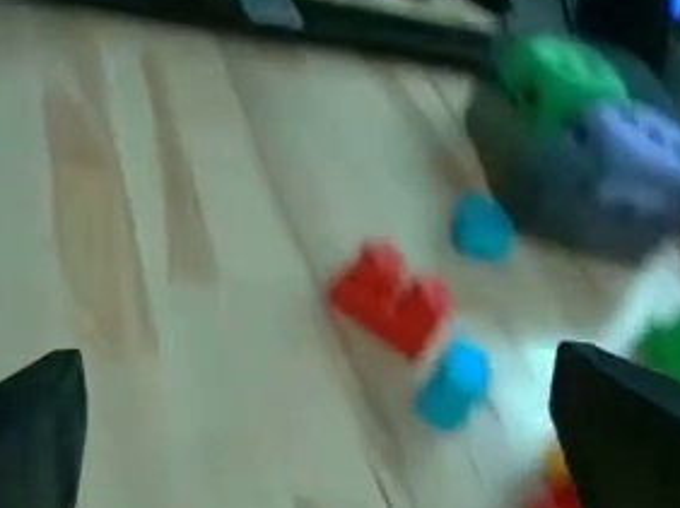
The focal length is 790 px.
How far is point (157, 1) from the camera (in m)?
0.607
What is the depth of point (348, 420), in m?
0.380
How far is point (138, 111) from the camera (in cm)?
51.9
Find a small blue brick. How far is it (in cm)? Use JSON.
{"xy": [452, 393], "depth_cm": 38.0}
